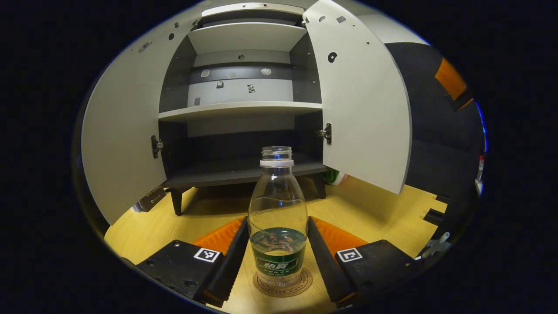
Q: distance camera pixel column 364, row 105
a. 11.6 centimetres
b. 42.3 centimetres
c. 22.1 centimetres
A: c
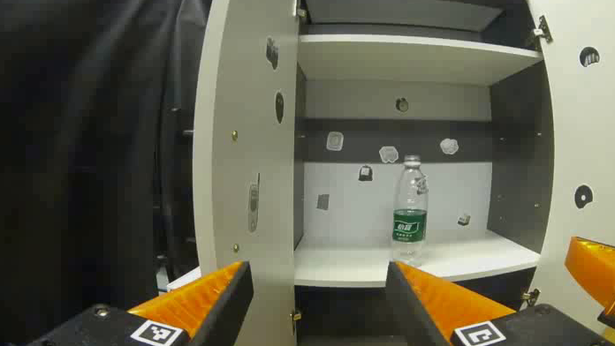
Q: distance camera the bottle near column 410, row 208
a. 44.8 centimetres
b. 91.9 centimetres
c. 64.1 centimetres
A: a
